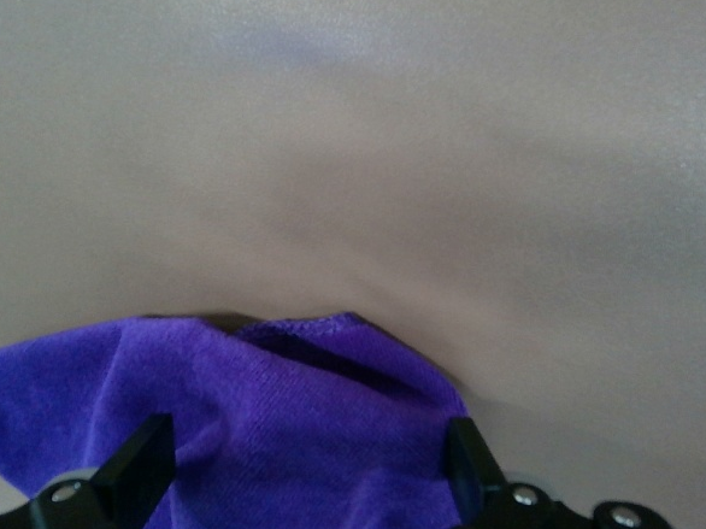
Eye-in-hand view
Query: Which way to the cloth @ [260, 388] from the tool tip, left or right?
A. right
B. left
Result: B. left
